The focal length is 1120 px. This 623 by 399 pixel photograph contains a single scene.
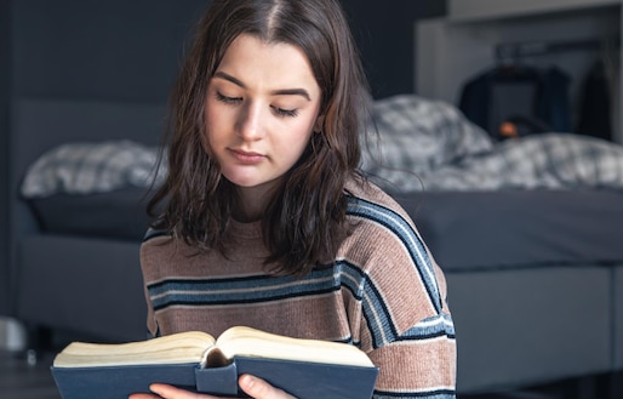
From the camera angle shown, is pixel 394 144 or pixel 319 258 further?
pixel 394 144

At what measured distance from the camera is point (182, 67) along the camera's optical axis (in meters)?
1.18

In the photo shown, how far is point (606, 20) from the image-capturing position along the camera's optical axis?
18.1 ft

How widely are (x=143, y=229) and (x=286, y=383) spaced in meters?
2.50

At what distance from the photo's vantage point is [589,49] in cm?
564

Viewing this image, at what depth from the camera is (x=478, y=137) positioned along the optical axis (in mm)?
4200

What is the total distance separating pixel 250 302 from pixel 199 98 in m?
0.22

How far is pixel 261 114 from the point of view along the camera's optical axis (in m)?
1.07

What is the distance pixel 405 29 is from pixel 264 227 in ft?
15.6

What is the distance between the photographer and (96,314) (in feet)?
12.1

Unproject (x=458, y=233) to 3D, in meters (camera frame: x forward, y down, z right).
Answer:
(2.71, 0.08, 0.36)

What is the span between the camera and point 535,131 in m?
5.42

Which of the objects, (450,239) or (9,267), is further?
(9,267)

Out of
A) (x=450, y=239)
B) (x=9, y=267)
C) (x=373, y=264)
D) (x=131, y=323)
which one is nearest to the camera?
(x=373, y=264)

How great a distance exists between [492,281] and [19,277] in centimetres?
198

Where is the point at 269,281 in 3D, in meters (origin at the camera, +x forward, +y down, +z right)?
(1.16, 0.09, -0.04)

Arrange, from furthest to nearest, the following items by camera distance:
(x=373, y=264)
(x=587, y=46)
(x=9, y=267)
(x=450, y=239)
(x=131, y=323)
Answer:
(x=587, y=46) > (x=9, y=267) > (x=131, y=323) > (x=450, y=239) > (x=373, y=264)

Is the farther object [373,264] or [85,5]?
[85,5]

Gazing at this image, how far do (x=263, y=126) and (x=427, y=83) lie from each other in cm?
490

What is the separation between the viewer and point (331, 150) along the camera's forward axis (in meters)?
1.13

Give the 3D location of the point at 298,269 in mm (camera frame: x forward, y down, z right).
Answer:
(1116, 70, -13)

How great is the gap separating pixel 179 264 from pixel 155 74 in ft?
11.6

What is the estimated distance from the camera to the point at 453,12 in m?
5.99
